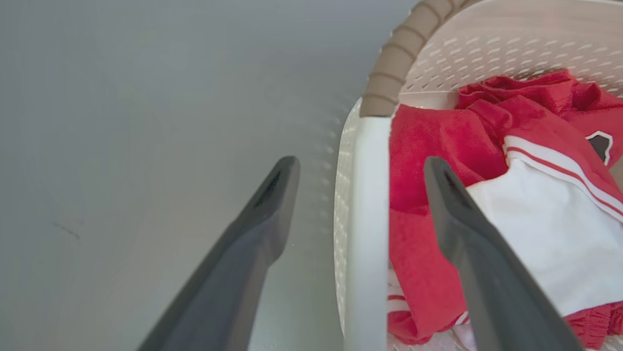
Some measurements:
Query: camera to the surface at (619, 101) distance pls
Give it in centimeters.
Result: ~17.6 centimeters
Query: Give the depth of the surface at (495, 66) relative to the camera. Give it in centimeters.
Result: ~17.3 centimeters
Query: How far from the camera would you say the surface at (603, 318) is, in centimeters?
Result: ~17.8 centimeters
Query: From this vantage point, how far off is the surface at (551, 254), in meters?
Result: ~0.166 meters
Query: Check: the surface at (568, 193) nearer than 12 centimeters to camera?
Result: No
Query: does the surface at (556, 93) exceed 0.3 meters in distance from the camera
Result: No
